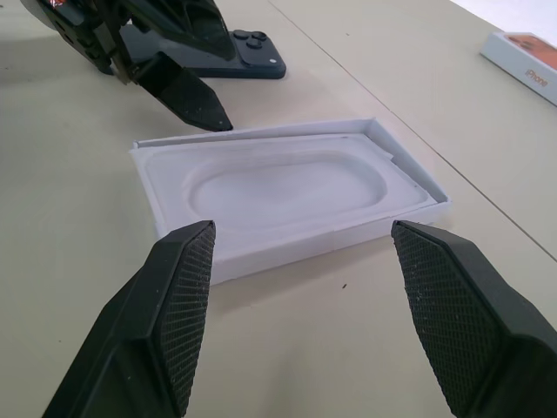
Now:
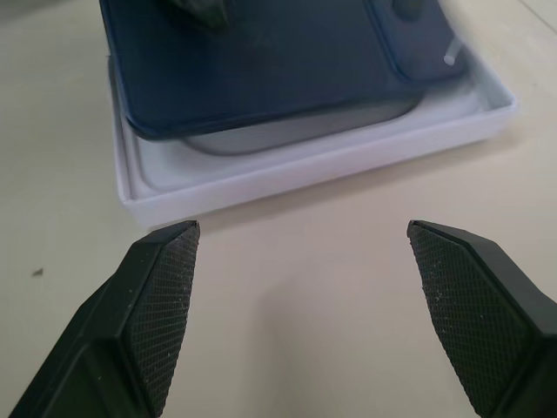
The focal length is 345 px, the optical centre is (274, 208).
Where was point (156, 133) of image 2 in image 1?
moved
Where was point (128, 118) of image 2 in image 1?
moved
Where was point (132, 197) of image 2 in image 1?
moved
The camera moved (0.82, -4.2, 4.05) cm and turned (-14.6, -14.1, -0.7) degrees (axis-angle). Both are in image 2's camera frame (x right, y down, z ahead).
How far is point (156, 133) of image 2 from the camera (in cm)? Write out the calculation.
Match in image 1: it moved, so can't triangulate
Depth by eye ≈ 13.0 cm
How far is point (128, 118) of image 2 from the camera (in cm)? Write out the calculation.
Match in image 1: it moved, so can't triangulate
Depth by eye ≈ 12.9 cm
